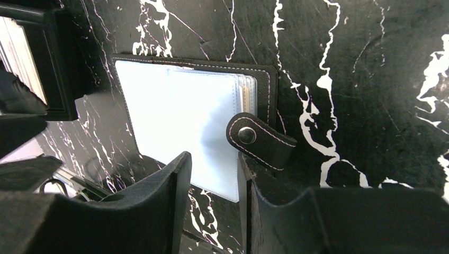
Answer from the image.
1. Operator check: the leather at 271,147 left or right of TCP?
right
